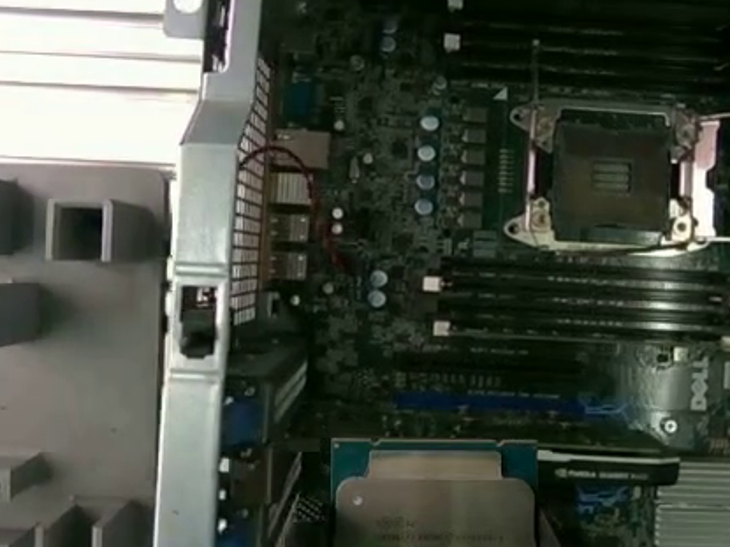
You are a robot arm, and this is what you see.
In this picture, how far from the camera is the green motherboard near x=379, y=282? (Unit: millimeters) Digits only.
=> 335
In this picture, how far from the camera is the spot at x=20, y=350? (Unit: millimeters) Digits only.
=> 368
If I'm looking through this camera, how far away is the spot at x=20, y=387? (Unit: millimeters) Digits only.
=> 369
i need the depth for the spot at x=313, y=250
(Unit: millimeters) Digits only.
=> 340
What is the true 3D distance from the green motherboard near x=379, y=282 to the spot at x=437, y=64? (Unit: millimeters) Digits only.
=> 111
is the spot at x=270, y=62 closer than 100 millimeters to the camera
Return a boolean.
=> false
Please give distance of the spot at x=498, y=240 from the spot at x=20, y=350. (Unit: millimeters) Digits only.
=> 250
